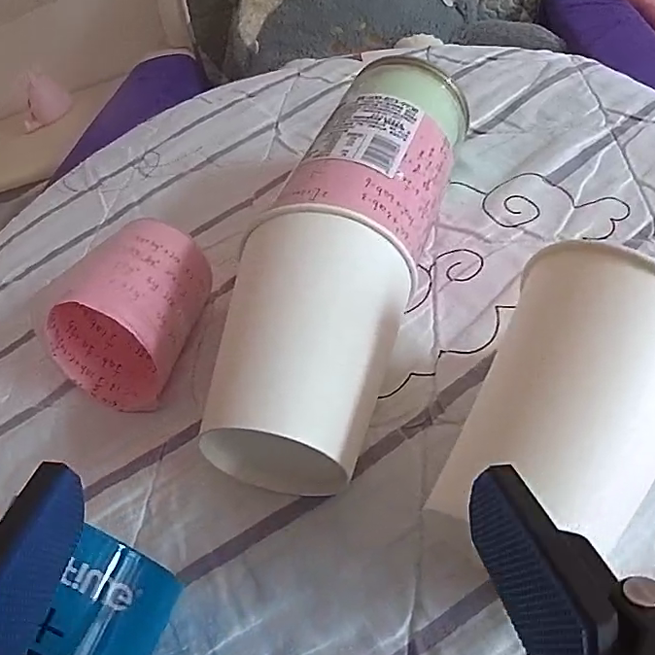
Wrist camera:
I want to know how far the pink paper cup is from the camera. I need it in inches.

Its depth is about 9.1 in.

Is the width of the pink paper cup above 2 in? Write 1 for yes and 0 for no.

1

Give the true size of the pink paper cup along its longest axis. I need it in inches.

Maybe 3.5 in.

